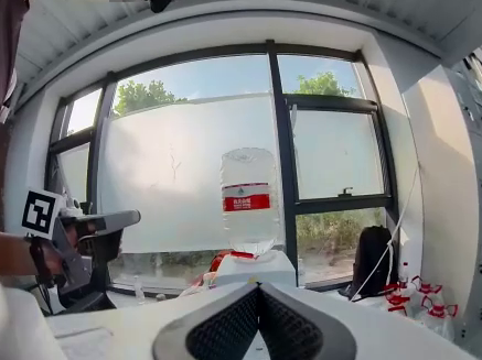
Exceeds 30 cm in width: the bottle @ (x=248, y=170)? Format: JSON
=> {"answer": false}
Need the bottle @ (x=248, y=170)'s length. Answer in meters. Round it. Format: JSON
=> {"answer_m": 0.43}
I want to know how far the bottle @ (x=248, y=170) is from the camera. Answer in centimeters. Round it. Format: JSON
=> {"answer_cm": 62}
